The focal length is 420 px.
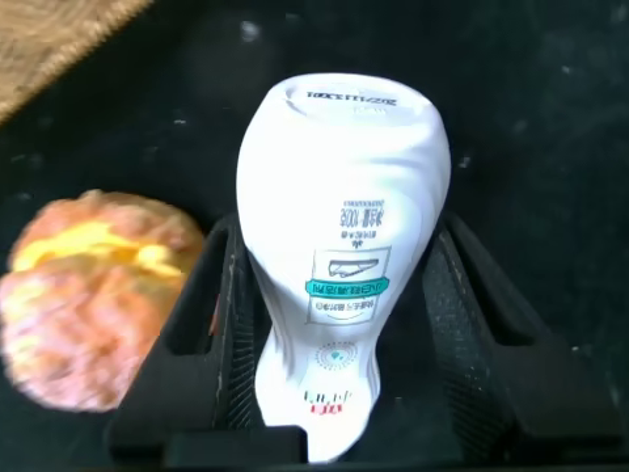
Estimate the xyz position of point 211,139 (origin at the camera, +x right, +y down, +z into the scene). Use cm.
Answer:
(-4.0, -3.7, 16.1)

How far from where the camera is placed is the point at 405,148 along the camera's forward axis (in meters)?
0.089

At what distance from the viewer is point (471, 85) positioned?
150 mm

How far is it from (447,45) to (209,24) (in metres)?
0.086

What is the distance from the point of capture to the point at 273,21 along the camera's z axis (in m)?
0.151

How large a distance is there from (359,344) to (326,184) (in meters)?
0.047

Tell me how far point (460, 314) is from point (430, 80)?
9.4 centimetres

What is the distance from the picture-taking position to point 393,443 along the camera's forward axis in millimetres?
178

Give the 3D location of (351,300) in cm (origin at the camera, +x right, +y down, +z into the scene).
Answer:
(0.9, 1.6, 10.3)

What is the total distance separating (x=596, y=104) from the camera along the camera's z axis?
0.487 ft

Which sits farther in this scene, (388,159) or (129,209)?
(129,209)

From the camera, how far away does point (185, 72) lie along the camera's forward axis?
6.19 inches

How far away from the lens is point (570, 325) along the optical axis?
0.163 m

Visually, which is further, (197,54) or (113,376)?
(197,54)

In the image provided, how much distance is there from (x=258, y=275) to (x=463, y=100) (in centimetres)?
9.9

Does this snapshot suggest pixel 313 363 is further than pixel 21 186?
No

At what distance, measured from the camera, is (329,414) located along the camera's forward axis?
0.122 metres
